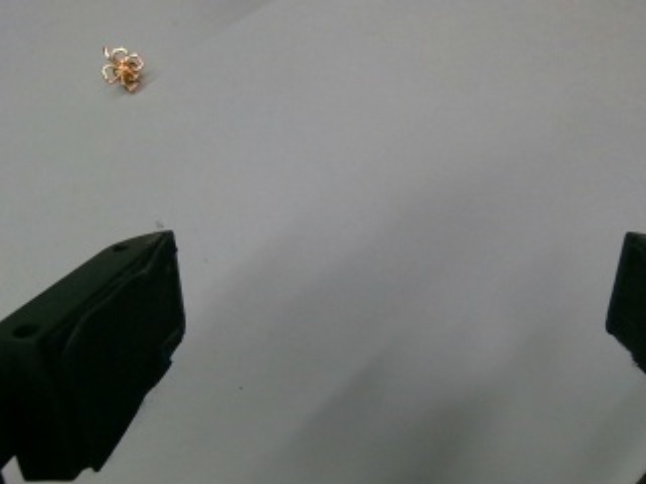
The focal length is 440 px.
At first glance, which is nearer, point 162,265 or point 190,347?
point 162,265

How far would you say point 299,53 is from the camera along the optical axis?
0.21m

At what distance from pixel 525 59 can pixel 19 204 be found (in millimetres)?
228

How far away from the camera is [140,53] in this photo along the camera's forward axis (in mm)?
230

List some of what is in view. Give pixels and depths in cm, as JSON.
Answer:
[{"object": "trinket", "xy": [122, 67], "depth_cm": 21.5}]

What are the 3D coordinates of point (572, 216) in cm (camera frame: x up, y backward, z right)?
(0.9, -15.1, 9.0)

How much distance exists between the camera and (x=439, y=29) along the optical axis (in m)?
0.20

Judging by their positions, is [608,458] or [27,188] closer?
[608,458]

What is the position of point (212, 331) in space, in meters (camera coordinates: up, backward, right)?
(-0.031, -0.157, -0.038)

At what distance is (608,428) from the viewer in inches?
4.74

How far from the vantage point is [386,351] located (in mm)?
142

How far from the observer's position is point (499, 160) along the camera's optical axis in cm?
16.6

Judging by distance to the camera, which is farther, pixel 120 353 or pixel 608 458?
pixel 608 458

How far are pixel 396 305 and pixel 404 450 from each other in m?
0.04

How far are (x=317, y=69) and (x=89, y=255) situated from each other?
125 mm

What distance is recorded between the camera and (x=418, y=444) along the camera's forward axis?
0.422 ft

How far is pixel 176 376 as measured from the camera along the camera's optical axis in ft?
0.50

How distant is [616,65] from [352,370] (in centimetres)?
16.9
